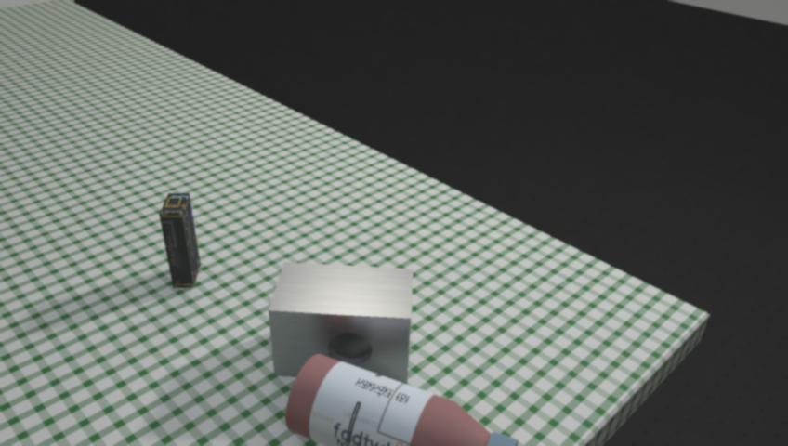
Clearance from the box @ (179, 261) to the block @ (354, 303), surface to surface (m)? 0.085 m
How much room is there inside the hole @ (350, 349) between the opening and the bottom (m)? 0.006 m
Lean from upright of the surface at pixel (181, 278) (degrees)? 0°
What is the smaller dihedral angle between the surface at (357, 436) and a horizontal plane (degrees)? 69°
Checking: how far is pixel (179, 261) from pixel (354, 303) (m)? 0.156 m
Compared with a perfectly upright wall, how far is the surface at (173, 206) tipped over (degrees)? 90°
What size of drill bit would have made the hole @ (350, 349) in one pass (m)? 0.027 m
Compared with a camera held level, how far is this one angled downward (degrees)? 32°
